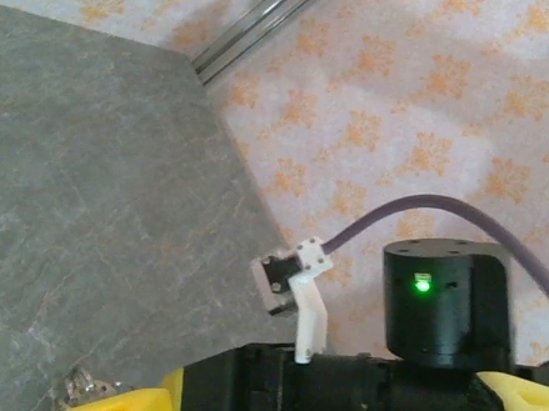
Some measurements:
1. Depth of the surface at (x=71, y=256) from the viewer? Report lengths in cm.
39.9 cm from the camera.
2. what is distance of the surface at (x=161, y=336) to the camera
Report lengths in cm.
Roughly 42.9 cm from the viewpoint.
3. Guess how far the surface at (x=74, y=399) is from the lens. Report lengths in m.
Approximately 0.345 m.
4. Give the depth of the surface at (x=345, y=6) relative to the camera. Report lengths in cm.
It's roughly 63.0 cm from the lens.
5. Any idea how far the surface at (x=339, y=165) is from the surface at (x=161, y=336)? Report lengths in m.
~0.336 m
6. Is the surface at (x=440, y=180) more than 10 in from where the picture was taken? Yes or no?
Yes.
